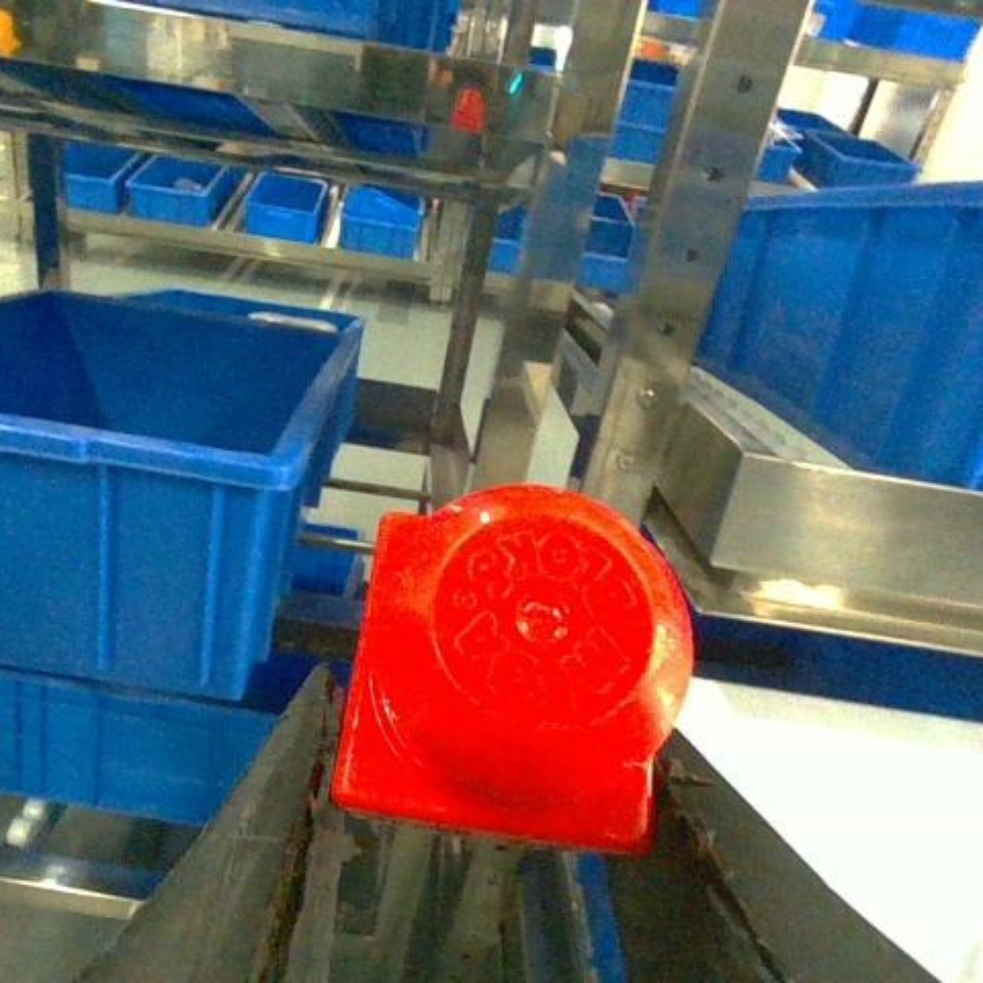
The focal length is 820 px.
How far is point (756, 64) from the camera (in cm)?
47.4
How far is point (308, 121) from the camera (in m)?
0.575
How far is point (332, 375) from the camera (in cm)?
69.9
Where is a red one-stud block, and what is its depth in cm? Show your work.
Position in the image: (523, 674)
Edges: (492, 832), (555, 490)
Span in pixels = sqrt((555 - 492)**2 + (832 - 490)**2) = 348 px
Real span ~ 3.3 cm
Distance from the camera = focal length * real span / span in pixels = 820 * 3.3 / 348 = 7.8 cm
